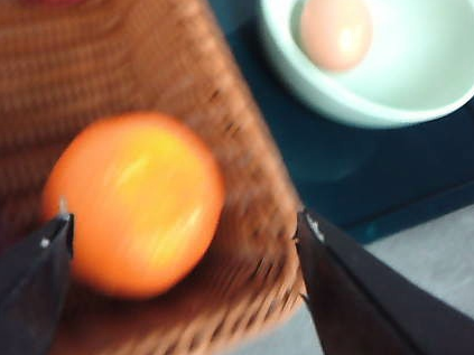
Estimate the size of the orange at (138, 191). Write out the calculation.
Physical size ≈ 7.8 cm
Edges: (91, 285), (174, 120)
Apparent size = √((174 - 91)² + (285 - 120)²) = 185 px
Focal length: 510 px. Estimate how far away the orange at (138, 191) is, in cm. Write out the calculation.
Distance = focal length · physical size / apparent size = 510 · 7.8 / 185 = 21.5 cm
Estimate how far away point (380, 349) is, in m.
0.08
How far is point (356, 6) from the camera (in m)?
0.34
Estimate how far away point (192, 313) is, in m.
0.21
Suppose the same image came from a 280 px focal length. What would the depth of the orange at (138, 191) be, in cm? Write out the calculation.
Distance = focal length · physical size / apparent size = 280 · 7.8 / 185 = 11.8 cm
